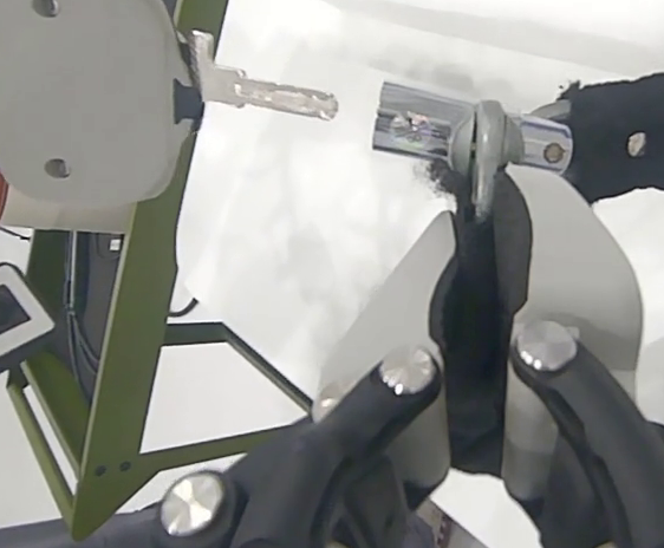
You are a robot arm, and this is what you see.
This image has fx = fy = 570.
(1) I need to know: is the key at (274, 97) nearer the camera than the spot at pixel (318, 330) is?
Solution: yes
(2) Nearer to camera: the lock at (415, 126), or the spot at pixel (262, 204)?
Solution: the lock at (415, 126)
(3) i need the depth for the spot at pixel (433, 74)
Answer in inches.
Solution: 11.4 inches
(4) Check whether the distance from the camera to the spot at pixel (89, 461) exceeds 61 inches.
Solution: no
(5) Please determine how far apart the key at (274, 97) and the lock at (415, 126) are. Answer in inches.
Solution: 1.6 inches
